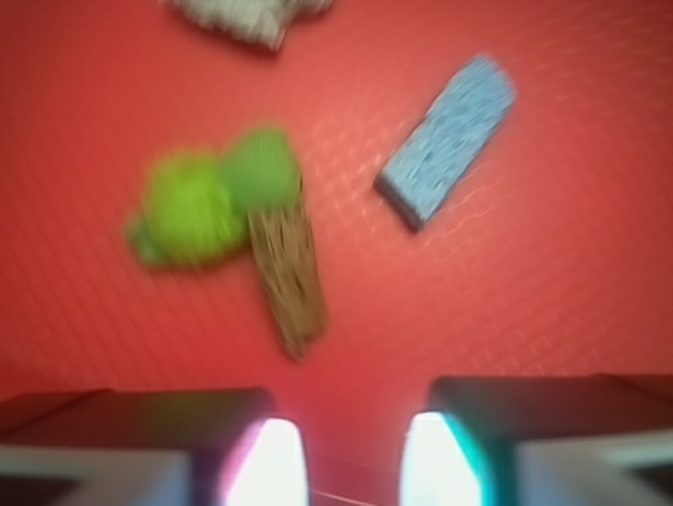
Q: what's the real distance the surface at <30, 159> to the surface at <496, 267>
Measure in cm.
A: 21.0 centimeters
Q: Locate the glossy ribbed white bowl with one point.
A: This image doesn't seem to have a glossy ribbed white bowl in it.
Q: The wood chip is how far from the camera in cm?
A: It's 18.8 centimeters away.
